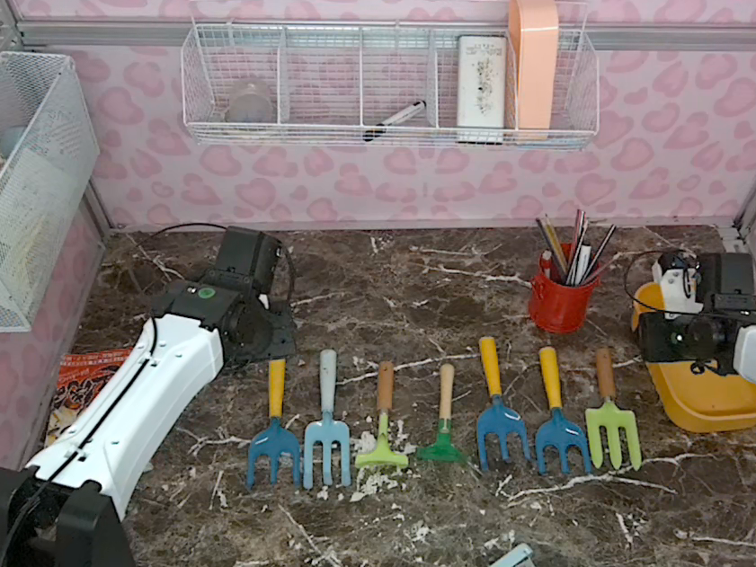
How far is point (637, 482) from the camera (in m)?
0.93
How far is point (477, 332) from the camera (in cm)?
108.7
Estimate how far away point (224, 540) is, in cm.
87.7
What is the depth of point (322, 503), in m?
0.91
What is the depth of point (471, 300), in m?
1.13
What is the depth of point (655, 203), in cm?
124.6
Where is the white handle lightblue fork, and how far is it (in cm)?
(327, 431), 97.2 cm
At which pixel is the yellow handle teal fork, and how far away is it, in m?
(271, 440), 0.964 m
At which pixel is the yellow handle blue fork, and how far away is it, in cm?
(498, 419), 97.9 cm
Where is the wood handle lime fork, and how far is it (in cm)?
(609, 416), 98.5 cm
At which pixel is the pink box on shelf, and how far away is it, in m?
(535, 22), 0.829 m
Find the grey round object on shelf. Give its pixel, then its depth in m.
(248, 107), 0.979 m
